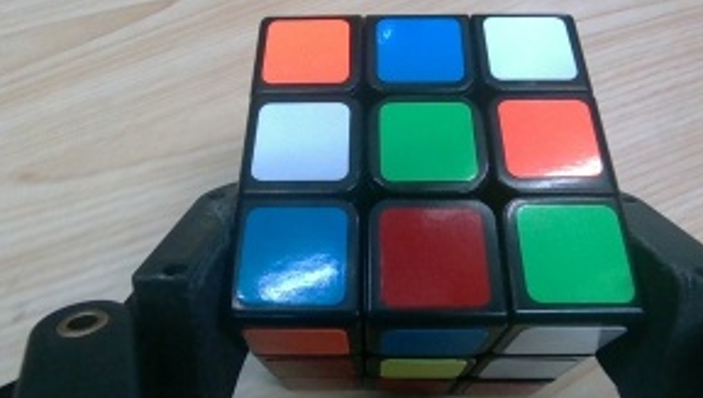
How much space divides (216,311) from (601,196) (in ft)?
0.193

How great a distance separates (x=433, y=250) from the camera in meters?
0.075

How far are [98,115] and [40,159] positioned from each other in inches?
0.79

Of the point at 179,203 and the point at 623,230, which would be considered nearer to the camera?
the point at 623,230

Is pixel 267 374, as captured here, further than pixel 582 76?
Yes

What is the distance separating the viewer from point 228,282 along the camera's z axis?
7.7 cm

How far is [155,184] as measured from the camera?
147 mm

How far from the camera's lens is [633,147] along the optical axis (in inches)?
5.72

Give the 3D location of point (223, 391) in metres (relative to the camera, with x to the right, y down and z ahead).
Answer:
(-0.019, 0.029, 0.079)

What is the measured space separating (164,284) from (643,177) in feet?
0.416

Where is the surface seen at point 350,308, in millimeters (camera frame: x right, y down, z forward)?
(0, 15, 71)

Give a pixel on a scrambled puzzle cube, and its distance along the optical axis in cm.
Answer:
(423, 140), 8.3 cm

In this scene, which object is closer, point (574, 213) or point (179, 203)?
point (574, 213)

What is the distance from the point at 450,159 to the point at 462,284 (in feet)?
0.065

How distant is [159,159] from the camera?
0.150m

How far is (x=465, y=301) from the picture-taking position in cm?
7.1

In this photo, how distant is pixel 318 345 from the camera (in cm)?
7.8

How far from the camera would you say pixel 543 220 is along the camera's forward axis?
7.6cm
